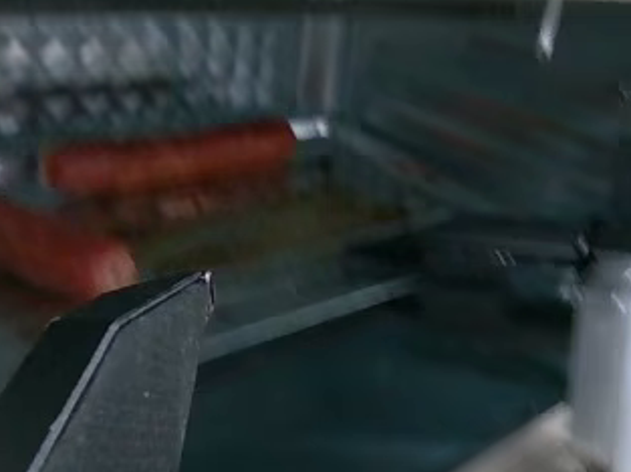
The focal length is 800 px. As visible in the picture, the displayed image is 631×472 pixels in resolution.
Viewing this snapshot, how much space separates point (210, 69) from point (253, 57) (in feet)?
0.089

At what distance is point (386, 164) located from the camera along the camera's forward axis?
1.401ft

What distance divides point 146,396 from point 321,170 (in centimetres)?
35.5

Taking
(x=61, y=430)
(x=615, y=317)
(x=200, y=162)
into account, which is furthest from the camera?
(x=200, y=162)

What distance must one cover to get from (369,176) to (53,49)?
165 millimetres

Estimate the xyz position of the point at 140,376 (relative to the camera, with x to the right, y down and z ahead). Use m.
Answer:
(-0.017, 0.014, 0.081)

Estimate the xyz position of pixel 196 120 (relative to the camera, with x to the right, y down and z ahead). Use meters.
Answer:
(-0.058, -0.058, 0.409)

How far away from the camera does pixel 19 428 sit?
6.7 cm

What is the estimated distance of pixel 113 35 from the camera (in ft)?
1.214

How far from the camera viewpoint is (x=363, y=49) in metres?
0.436

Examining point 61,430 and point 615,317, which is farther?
point 615,317

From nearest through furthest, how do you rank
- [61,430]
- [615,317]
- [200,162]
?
[61,430] → [615,317] → [200,162]

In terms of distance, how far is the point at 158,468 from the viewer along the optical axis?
0.281 feet

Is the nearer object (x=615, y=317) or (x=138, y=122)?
(x=615, y=317)

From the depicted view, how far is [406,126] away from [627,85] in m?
0.155

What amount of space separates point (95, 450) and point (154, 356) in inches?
0.63

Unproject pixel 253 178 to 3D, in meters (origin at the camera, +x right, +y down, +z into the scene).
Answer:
(-0.029, -0.028, 0.396)

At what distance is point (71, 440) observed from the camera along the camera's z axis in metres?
0.067

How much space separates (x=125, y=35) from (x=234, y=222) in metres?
0.097

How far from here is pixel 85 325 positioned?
83 millimetres

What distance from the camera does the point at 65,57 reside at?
0.363m

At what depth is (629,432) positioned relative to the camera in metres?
0.148

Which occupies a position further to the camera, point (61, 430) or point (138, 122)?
point (138, 122)
